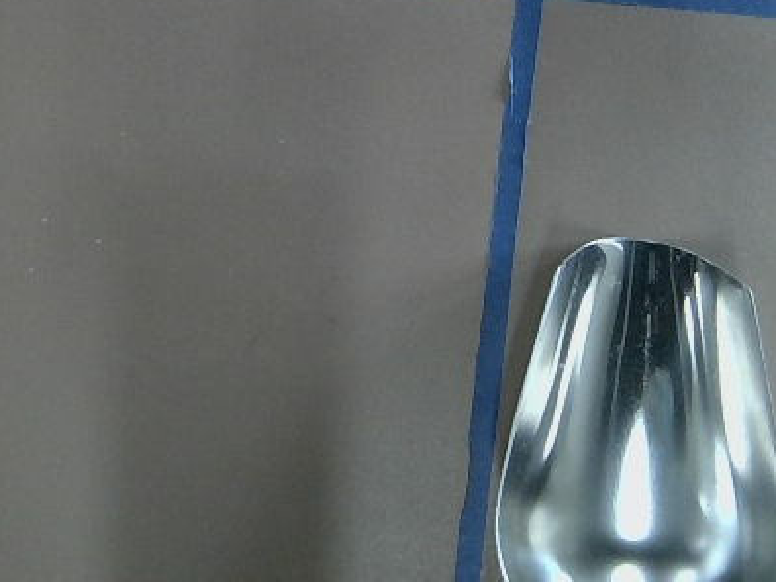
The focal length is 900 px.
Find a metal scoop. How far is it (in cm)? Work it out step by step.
Pixel: (639, 522)
Edge pixels: (510, 441), (775, 441)
Apparent span = 775 - 510 = 265 px
Real span ≈ 9.4 cm
Distance = focal length × real span / apparent span = 900 × 9.4 / 265 = 31.9 cm
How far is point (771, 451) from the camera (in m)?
0.324
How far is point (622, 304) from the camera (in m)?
0.333
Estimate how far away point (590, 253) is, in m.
0.339
